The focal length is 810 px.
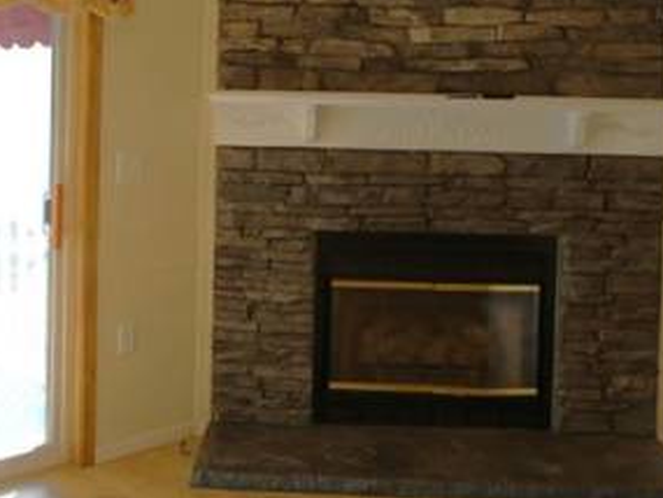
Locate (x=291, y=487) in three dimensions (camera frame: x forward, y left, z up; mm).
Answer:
(3244, 162, -877)

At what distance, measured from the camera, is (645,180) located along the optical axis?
357 cm

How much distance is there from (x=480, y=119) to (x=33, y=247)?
1.94 m

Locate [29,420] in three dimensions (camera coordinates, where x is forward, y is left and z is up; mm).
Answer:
(3400, 1250, -681)

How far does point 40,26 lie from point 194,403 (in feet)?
5.90

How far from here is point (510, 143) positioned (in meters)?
3.51

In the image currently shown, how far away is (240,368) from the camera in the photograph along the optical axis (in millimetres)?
3718

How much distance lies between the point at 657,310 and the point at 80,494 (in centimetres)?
249

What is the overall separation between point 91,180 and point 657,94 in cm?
240

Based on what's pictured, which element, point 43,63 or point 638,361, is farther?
point 638,361

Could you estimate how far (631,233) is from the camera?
3614mm

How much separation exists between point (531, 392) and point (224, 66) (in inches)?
77.7

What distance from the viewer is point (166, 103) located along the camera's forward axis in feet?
11.3

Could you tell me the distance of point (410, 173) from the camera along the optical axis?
356 cm

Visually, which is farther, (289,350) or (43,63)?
(289,350)

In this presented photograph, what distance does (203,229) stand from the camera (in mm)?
3671

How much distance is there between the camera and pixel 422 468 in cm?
334

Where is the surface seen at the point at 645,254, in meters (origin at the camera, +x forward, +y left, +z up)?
(3.63, -1.34, 0.00)

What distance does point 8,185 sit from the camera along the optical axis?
3.17 metres

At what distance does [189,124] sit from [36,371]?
121cm
